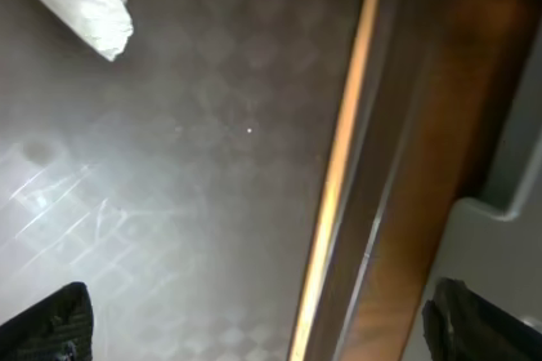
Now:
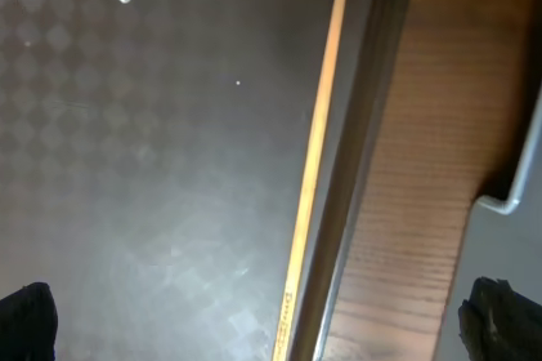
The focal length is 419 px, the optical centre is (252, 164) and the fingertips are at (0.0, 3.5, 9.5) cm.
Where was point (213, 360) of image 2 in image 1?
out of view
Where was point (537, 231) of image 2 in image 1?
out of view
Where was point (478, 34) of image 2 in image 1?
[476, 51]
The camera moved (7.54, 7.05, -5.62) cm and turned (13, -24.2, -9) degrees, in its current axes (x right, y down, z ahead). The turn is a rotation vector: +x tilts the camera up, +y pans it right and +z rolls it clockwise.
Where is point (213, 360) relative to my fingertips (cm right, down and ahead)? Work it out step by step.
In image 1: out of view, so can't triangulate
Depth ~ 24.7 cm
Right of the camera = (x - centre x) * depth / focal length = (213 - 252) * 24.7 / 419 = -2.3 cm
Down from the camera = (y - centre y) * depth / focal length = (360 - 164) * 24.7 / 419 = 11.6 cm
Offset = (right, down, depth) - fingertips = (-2.3, 11.6, 24.7) - (0.0, 3.5, 9.5) = (-2.3, 8.1, 15.2) cm
Between the fingers? no
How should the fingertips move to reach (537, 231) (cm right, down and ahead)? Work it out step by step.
In image 1: out of view, so can't triangulate
Depth ~ 16.1 cm
Right of the camera ~ 11.1 cm
Down from the camera ~ 2.6 cm
Offset = (right, down, depth) - fingertips = (11.1, 2.6, 16.1) - (0.0, 3.5, 9.5) = (11.1, -0.9, 6.6) cm
Between the fingers? no
